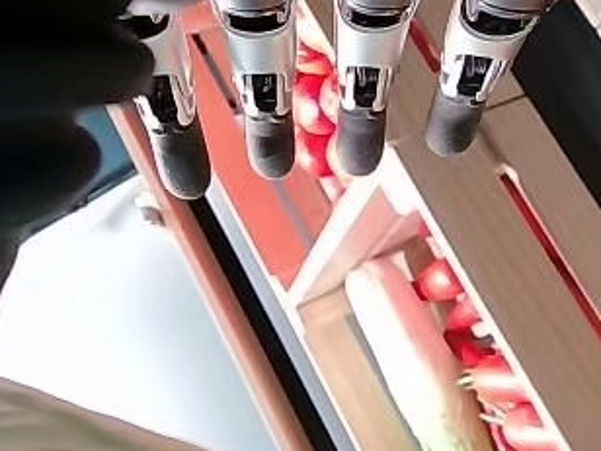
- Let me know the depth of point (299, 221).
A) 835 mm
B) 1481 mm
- A
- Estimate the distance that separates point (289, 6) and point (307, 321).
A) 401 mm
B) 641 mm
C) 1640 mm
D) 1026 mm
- B
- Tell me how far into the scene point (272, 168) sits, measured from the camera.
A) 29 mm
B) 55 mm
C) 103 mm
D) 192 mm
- D
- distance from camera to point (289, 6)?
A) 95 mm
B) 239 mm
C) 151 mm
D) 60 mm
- C
